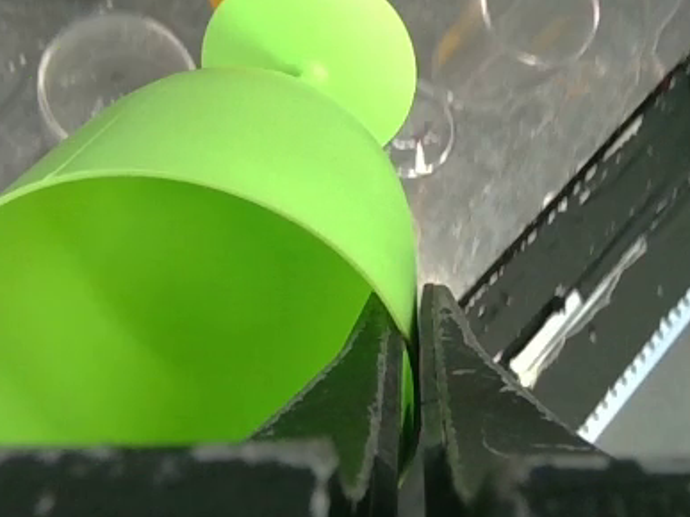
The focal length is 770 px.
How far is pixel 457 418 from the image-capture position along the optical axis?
8.1 centimetres

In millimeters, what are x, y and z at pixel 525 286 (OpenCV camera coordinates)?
(123, 19, 516)

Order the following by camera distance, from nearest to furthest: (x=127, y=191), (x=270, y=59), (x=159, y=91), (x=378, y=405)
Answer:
(x=378, y=405)
(x=159, y=91)
(x=127, y=191)
(x=270, y=59)

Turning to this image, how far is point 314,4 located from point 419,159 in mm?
267

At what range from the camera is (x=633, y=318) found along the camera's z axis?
52.6cm

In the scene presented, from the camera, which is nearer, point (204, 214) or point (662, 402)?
point (204, 214)

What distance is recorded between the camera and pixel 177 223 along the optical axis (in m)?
0.180

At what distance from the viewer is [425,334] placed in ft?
0.365

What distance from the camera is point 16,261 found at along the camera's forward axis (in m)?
0.154

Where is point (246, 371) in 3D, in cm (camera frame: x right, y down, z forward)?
(-2.2, 2.6, 18.5)

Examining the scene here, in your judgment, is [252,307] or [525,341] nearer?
[252,307]

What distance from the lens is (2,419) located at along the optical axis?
15.0cm

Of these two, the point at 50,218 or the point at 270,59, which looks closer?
the point at 50,218

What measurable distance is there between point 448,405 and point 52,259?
107 millimetres

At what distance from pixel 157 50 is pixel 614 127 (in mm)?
354

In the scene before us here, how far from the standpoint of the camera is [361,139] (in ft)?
0.488

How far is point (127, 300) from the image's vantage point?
0.178 metres

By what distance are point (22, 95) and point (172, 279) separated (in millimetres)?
335

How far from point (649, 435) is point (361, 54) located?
1.265ft

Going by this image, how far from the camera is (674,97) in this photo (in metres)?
0.551

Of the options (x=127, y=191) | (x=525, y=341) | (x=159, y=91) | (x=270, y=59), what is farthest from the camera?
(x=525, y=341)

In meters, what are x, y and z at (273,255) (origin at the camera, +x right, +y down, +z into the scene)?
(-0.016, -0.001, 0.185)

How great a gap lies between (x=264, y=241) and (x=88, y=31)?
16.3 cm
